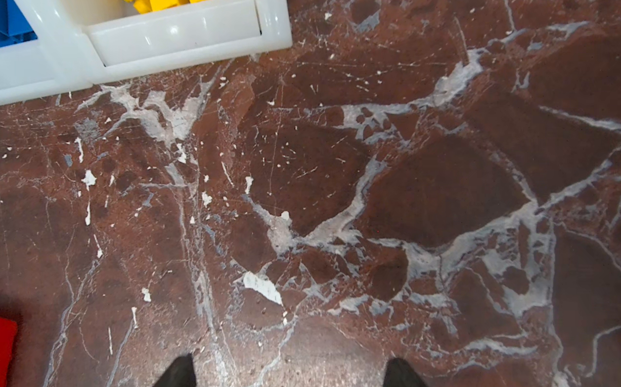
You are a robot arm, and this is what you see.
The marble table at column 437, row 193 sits 195 mm from the camera.
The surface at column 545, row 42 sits 196 mm from the camera.
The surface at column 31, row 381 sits 203 mm from the camera.
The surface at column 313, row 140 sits 201 mm from the camera.
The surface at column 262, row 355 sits 195 mm from the camera.
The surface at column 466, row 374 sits 188 mm from the camera.
